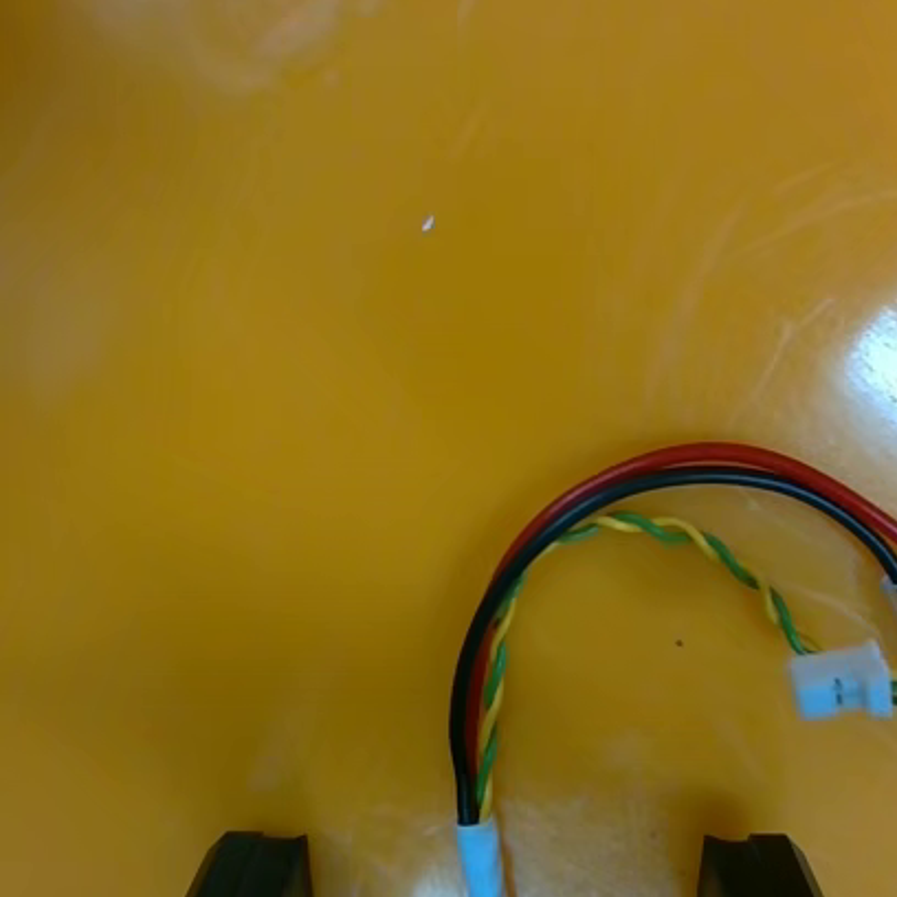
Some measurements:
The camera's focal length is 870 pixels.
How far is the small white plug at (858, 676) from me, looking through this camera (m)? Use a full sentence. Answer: Looking through the camera, the small white plug at (858, 676) is about 0.10 m away.
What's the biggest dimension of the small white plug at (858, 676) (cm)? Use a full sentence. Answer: The longest side of the small white plug at (858, 676) is approximately 1 cm.
